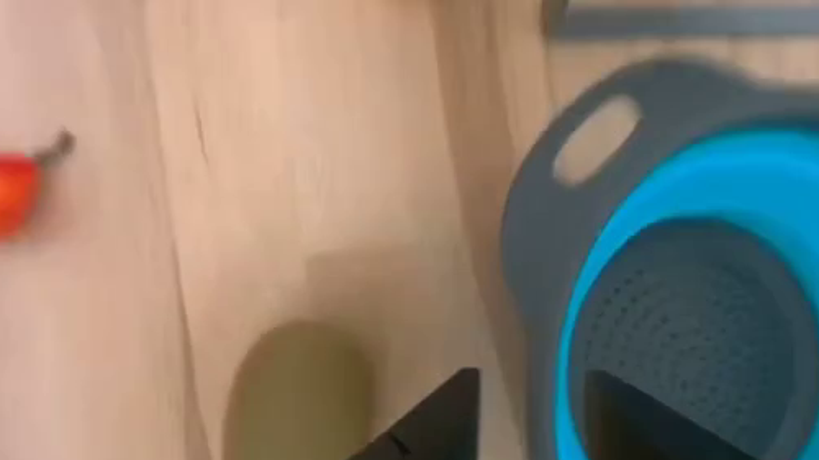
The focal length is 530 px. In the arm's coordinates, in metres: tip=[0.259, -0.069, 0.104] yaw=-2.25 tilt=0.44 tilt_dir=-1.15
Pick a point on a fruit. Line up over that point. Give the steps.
Fruit: pixel (300, 406)
Going straight down, the gripper lands at: (456, 351)
Gap right in the image ≈ -0.058 m
Gap up in the image ≈ -0.014 m
Image right, in the arm's axes = (cos(yaw), sin(yaw)) = (cos(-2.25), sin(-2.25)) = (-0.628, -0.778)
Image up, in the arm's axes = (-sin(yaw), cos(yaw)) = (0.778, -0.628)
Move = gap right × image right + gap up × image up = -0.058 × (-0.628, -0.778) + (-0.014) × (0.778, -0.628) = (0.026, 0.054) m
Goal = tip + move = (0.259, -0.069) + (0.026, 0.054) = (0.285, -0.015) m
Distance to move = √(0.026² + 0.054²) = 0.060 m
Already lined up (within 0.02 m)? 0.060 ≥ 0.02, so no
